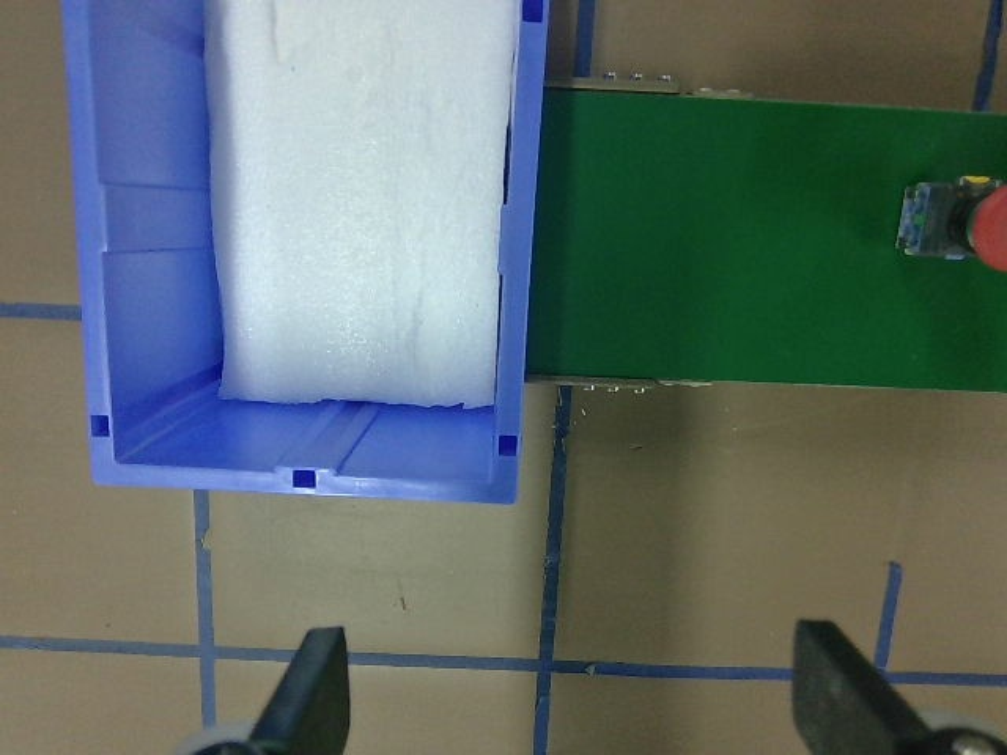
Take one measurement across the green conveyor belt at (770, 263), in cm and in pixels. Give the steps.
Actual size ≈ 14.6 cm
Edges: (766, 381), (777, 103)
Apparent size = √((777 − 766)² + (381 − 103)²) = 278 px
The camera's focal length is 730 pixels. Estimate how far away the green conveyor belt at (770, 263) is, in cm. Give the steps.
Distance = focal length × actual size / apparent size = 730 × 14.6 / 278 = 38.3 cm
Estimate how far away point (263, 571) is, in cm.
50.5
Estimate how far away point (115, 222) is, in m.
0.330
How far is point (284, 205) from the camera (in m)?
0.420
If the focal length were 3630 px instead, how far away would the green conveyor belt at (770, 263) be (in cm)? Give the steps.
Distance = focal length × actual size / apparent size = 3630 × 14.6 / 278 = 190.6 cm
